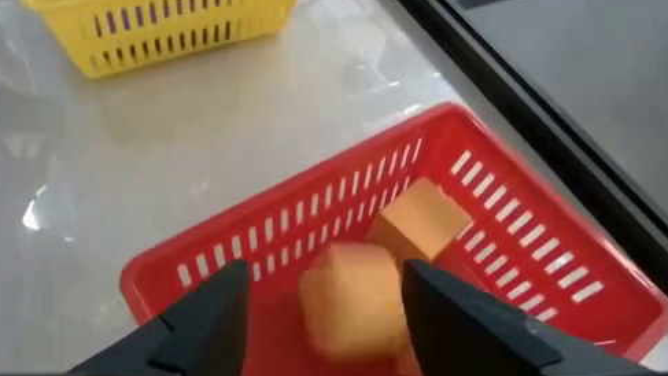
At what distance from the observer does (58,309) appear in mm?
169

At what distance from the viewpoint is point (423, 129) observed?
0.187 m

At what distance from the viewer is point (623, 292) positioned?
0.513 ft

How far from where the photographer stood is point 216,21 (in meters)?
0.254

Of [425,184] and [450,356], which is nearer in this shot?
[450,356]

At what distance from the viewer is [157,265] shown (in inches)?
5.36

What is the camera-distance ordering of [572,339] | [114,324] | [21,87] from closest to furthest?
[572,339]
[114,324]
[21,87]

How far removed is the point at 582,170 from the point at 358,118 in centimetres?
11.9

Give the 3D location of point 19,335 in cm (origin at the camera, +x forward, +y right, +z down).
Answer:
(16.1, -12.3, 5.8)

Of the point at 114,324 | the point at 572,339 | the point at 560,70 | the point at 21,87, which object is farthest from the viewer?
the point at 560,70

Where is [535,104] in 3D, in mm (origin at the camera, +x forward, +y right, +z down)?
(263, 113, -46)

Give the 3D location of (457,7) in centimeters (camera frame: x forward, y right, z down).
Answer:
(30.2, 7.9, -11.7)

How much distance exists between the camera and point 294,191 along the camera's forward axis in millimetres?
160

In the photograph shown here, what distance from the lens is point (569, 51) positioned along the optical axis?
1642mm

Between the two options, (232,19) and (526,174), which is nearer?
(526,174)

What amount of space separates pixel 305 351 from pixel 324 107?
136 millimetres

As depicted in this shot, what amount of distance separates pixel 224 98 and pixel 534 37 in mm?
1666

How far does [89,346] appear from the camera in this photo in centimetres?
16.4

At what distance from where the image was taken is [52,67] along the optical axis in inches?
9.41

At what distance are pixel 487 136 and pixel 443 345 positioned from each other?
114mm

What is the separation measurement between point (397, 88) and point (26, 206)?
0.678 feet

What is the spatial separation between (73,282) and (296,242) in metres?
0.096

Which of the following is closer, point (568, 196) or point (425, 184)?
point (425, 184)
